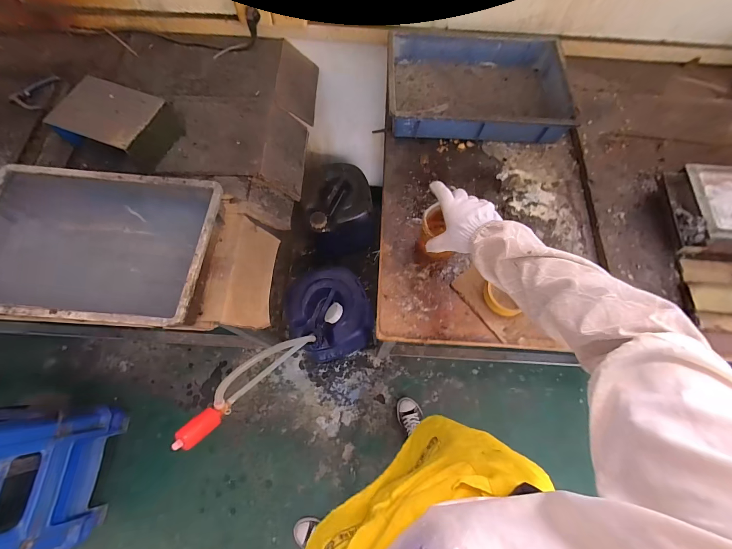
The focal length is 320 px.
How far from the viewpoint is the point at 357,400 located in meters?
1.30

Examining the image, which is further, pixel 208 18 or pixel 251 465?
pixel 251 465

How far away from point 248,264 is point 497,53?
880mm

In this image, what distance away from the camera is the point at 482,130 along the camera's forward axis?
0.76 meters

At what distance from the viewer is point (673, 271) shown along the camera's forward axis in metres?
0.68

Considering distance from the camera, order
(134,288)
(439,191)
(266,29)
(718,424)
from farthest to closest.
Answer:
(266,29)
(134,288)
(439,191)
(718,424)

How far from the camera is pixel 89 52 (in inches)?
33.65

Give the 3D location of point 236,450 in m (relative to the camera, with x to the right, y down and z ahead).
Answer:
(-0.495, 0.675, 1.219)

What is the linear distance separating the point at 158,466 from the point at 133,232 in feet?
3.40

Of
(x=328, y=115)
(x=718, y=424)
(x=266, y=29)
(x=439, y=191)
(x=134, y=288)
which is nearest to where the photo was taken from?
(x=718, y=424)

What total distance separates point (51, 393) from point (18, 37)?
132.3 cm

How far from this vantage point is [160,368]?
1.32 meters

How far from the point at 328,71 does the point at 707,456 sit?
1219 millimetres

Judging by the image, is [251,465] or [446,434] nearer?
[446,434]

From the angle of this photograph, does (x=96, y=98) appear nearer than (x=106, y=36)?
Yes

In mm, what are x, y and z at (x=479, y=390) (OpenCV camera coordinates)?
(487, 497, 1357)

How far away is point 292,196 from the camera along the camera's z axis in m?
0.81

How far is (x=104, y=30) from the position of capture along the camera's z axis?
86.2 centimetres

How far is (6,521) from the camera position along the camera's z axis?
904mm

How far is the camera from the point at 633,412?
0.779ft

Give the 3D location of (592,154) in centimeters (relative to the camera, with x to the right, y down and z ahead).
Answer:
(55.1, -29.1, 77.4)

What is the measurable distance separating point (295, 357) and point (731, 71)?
5.777 ft

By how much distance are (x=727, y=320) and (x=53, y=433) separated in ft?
5.74
